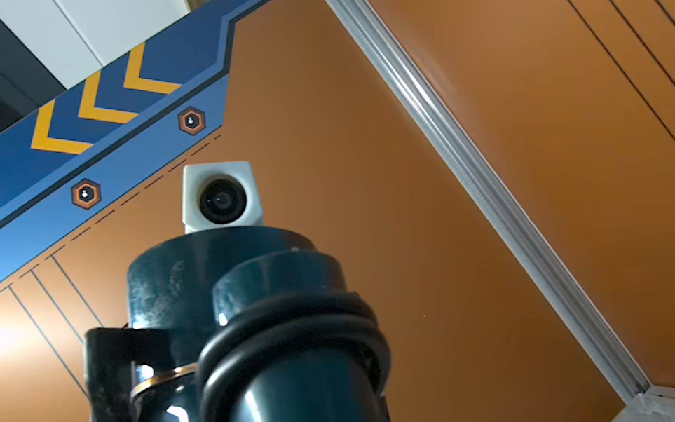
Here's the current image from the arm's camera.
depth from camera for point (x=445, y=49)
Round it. 29in
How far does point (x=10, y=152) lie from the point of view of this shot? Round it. 31in
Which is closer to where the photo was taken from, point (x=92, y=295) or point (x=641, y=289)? point (x=641, y=289)
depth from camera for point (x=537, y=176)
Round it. 28in
